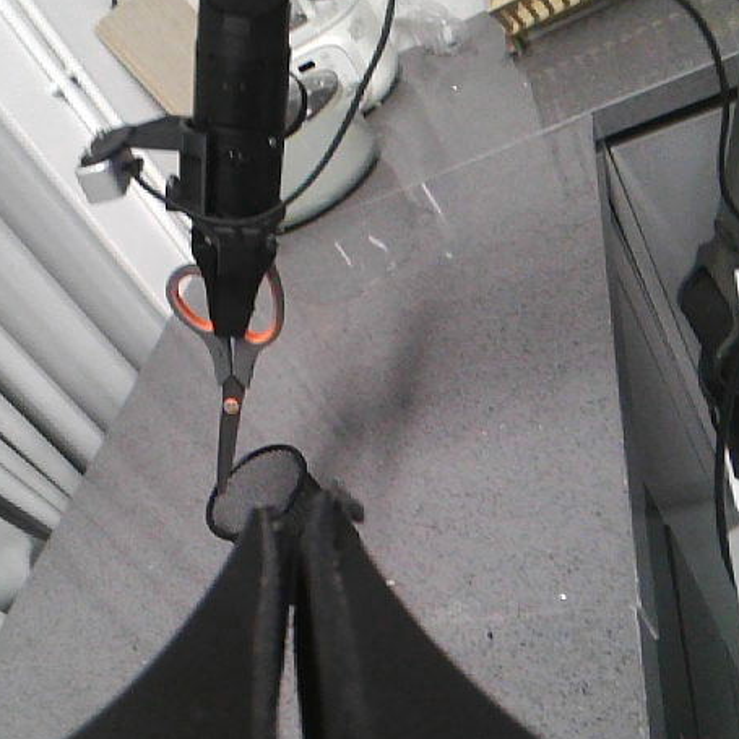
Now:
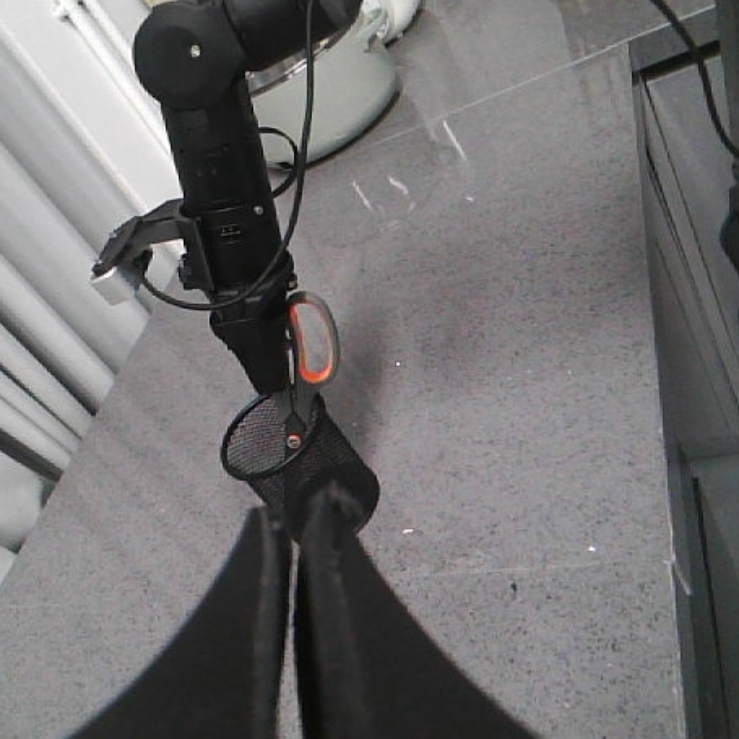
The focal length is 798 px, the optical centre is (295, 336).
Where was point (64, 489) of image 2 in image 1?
[53, 548]
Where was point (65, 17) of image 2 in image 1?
[59, 93]
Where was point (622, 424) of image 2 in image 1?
[590, 476]
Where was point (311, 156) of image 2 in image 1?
[295, 219]
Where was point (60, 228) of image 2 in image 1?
[53, 292]
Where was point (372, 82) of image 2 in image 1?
[352, 149]
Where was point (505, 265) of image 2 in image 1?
[479, 324]
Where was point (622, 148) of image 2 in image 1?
[588, 213]
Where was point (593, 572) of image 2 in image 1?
[564, 619]
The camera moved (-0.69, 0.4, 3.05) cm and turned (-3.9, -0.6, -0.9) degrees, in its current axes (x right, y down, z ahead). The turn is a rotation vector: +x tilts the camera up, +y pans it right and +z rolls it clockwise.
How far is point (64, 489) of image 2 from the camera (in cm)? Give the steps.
Match in image 1: (53, 548)
Lens distortion: small
Without the rotation = (53, 548) rotated by (3.9, 0.6, 0.9) degrees = (63, 487)
Shift in y = 487 - 489 = -2 px, too small to triangulate
Depth ≈ 85.9 cm
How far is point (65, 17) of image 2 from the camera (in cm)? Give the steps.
Match in image 1: (59, 93)
Lens distortion: small
Without the rotation = (59, 93) rotated by (3.9, 0.6, 0.9) degrees = (67, 29)
Shift in y = 29 - 17 = 12 px
Pixels from centre = 29 - 336 = -307 px
Depth = (focal length * move down - pixels from centre * move ahead) / shift = (798 * 0.4 - (-307) * 3.05) / 12 = (319.2 - (-936.35)) / 12 = 1255.55 / 12 = 104.6 cm
